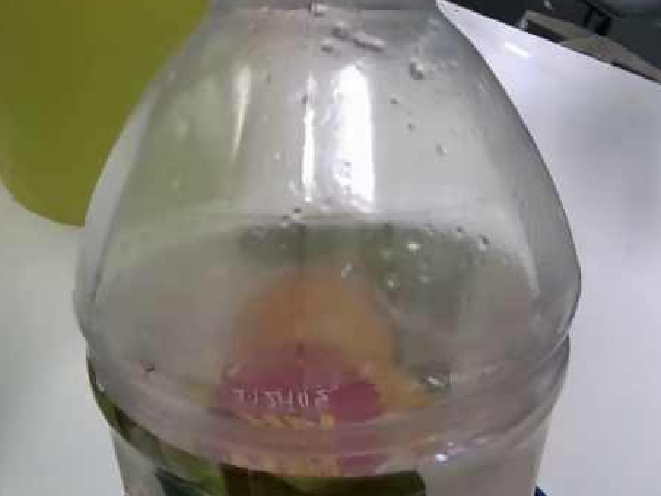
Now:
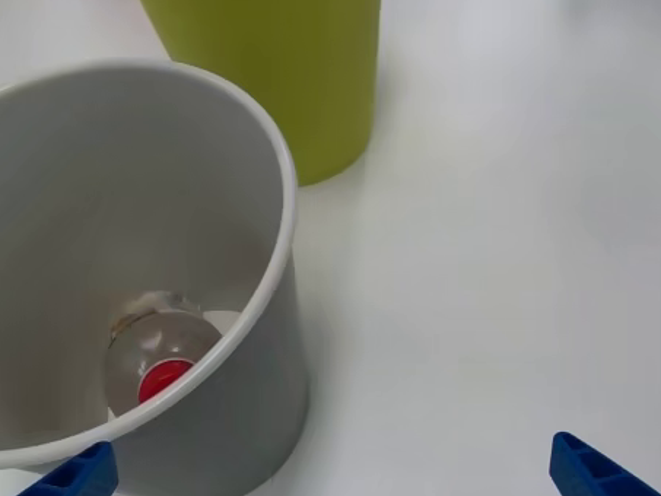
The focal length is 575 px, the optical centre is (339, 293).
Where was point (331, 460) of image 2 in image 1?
out of view
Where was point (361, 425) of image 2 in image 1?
out of view
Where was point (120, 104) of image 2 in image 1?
out of view
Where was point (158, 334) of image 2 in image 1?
out of view
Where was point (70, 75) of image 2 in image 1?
out of view
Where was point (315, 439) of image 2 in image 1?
out of view
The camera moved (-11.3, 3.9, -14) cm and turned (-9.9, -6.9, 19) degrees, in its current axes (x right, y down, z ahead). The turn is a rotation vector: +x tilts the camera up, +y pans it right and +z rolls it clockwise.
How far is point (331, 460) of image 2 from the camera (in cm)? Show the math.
In image 1: out of view, so can't triangulate
Depth ≈ 41.0 cm
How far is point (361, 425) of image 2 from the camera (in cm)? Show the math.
In image 1: out of view, so can't triangulate
Depth ≈ 42.0 cm
